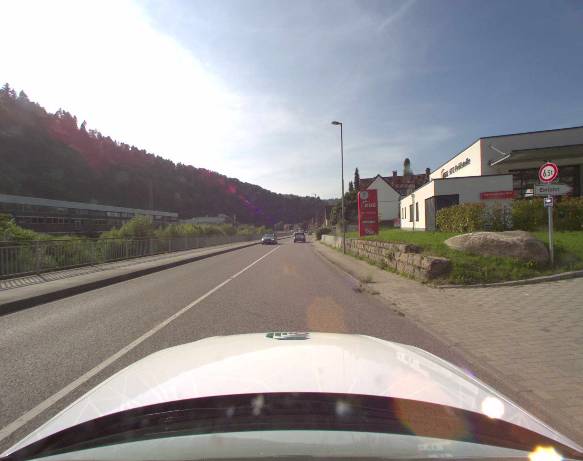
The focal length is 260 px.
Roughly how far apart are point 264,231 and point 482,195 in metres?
46.9

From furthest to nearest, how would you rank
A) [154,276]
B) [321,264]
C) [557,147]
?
[557,147]
[321,264]
[154,276]

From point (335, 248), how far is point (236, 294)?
15107 millimetres

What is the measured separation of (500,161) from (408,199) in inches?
342

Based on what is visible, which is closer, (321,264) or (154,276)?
(154,276)

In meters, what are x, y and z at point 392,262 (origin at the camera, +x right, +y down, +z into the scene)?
(3.49, 1.09, 9.22)

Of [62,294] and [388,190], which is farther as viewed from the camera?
[388,190]

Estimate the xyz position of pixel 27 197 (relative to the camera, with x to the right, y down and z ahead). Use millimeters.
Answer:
(-55185, -6722, 53618)

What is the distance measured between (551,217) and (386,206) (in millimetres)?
35316

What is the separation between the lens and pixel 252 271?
10.6 meters

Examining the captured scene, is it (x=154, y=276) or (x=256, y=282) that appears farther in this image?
(x=154, y=276)

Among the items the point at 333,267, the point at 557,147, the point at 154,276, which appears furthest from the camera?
the point at 557,147

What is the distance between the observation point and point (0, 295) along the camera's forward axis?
6.03 metres

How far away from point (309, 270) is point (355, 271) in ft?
6.60

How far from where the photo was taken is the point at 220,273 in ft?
33.5

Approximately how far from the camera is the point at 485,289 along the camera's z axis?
589 centimetres

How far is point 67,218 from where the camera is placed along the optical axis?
62.8m

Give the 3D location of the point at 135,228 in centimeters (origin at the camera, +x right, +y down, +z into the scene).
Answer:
(-3212, -39, 5325)

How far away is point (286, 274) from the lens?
9.85 m

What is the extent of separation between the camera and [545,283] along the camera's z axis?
5.68 metres

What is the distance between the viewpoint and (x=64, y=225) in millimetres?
61878

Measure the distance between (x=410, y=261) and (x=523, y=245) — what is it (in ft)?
8.31

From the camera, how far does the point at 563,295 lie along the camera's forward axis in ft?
16.1
